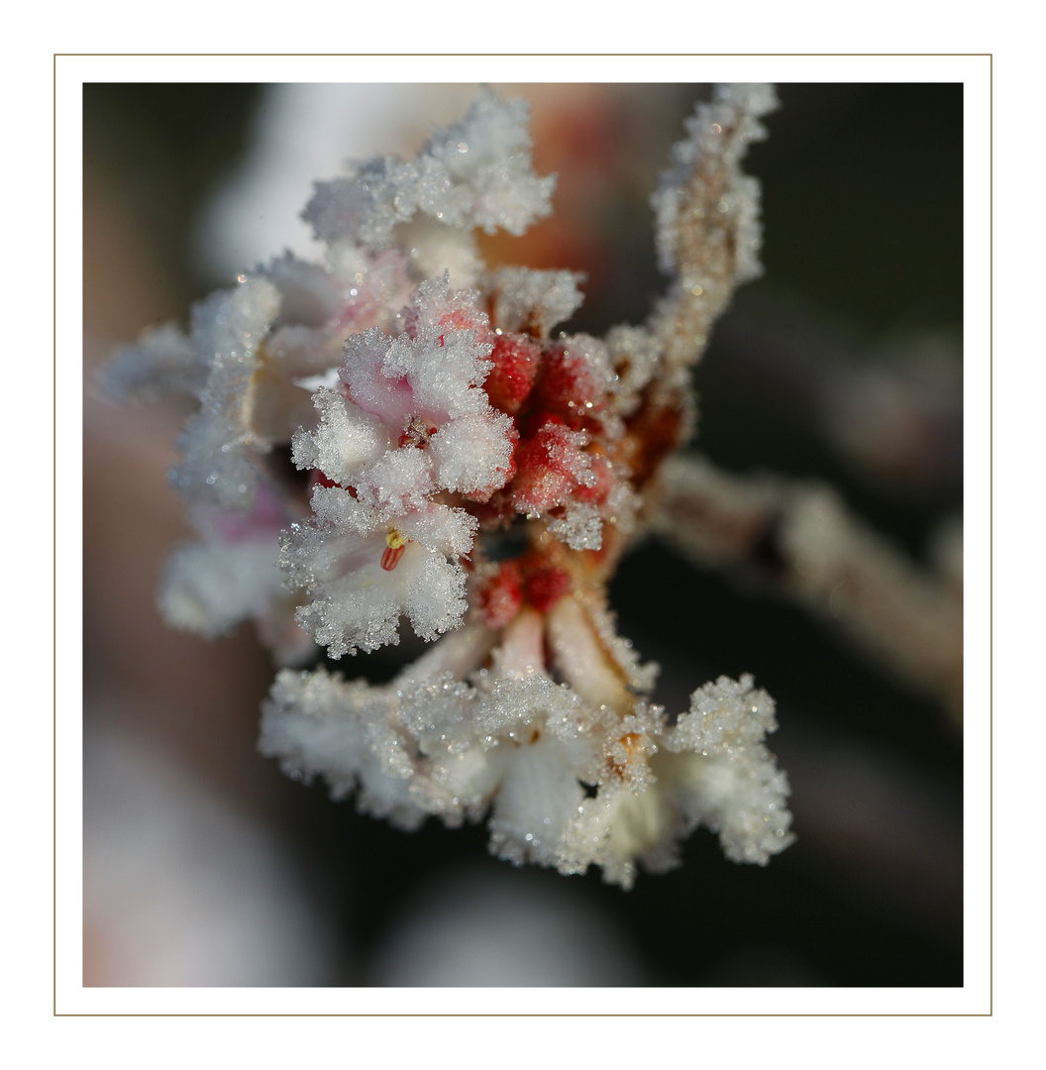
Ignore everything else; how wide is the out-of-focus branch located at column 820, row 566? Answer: 0.3 in
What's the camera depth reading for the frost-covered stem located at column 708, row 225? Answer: 3.3 in
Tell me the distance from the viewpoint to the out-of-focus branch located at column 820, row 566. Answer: 3.8 in
